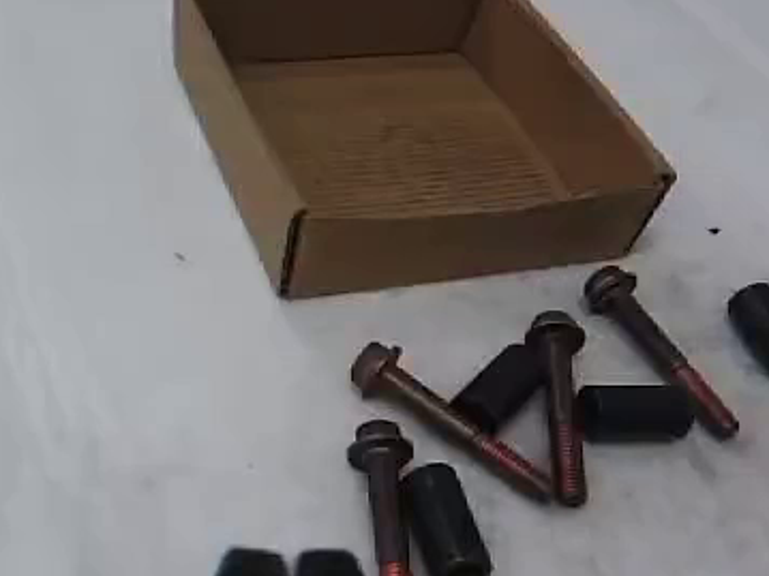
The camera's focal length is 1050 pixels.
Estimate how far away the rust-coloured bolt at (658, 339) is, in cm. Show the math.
True span ≈ 7.0 cm
Opposite edges: (593, 273), (736, 419)
Apparent span = √((736 − 593)² + (419 − 273)²) = 204 px
Distance from the camera = focal length × true span ÷ apparent span = 1050 × 7.0 ÷ 204 = 36.0 cm
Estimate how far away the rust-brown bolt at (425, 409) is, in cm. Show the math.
True span ≈ 6.9 cm
Opposite edges: (360, 353), (529, 498)
Apparent span = √((529 − 360)² + (498 − 353)²) = 223 px
Distance from the camera = focal length × true span ÷ apparent span = 1050 × 6.9 ÷ 223 = 32.5 cm
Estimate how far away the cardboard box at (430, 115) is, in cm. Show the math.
True span ≈ 16.0 cm
Opposite edges: (211, 141), (609, 95)
Apparent span = √((609 − 211)² + (141 − 95)²) = 401 px
Distance from the camera = focal length × true span ÷ apparent span = 1050 × 16.0 ÷ 401 = 41.9 cm
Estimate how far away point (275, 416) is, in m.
0.335
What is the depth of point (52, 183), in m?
0.401
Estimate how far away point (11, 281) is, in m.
0.361
